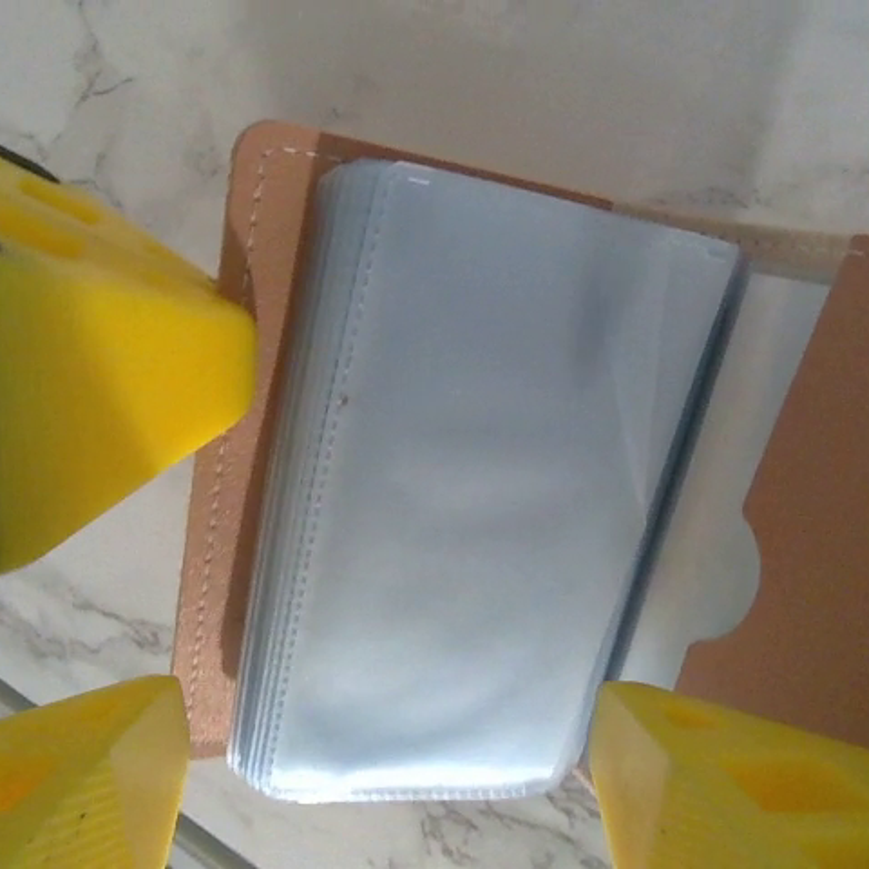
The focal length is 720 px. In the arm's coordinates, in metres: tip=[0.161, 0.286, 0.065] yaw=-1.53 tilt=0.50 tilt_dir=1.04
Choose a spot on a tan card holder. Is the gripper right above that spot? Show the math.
Tan card holder: pixel (846, 650)
Where the gripper would land: (434, 663)
Offset right in the picture ≈ 0.052 m
Offset up in the picture ≈ 0.010 m
Picture right, in the arm's axes = (cos(yaw), sin(yaw)) = (cos(-1.53), sin(-1.53)) = (0.041, -0.999)
Picture up, in the arm's axes = (-sin(yaw), cos(yaw)) = (0.999, 0.041)
Move = offset right × picture right + offset up × picture up = 0.052 × (0.041, -0.999) + 0.010 × (0.999, 0.041) = (0.012, -0.052) m
Target = tip + move = (0.161, 0.286) + (0.012, -0.052) = (0.173, 0.234) m
Distance to move = √(0.012² + (-0.052)²) = 0.053 m
Lined up (within 0.02 m)? 0.053 ≥ 0.02, so no
